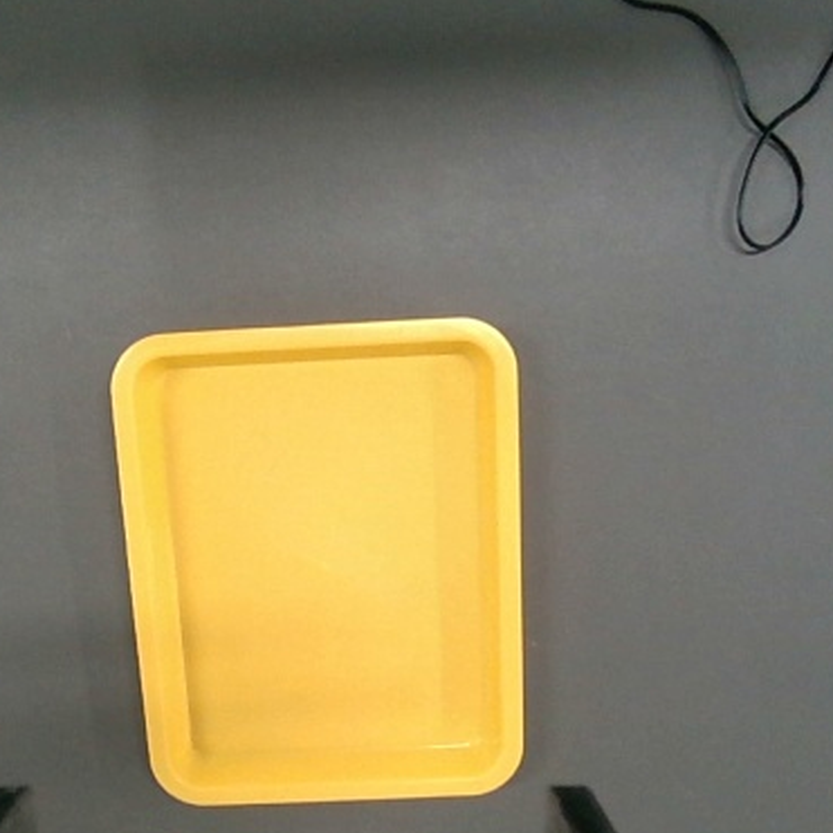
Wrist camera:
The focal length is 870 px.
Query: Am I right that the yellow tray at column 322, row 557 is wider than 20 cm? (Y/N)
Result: Y
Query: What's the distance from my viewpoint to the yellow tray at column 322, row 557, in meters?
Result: 0.618 m
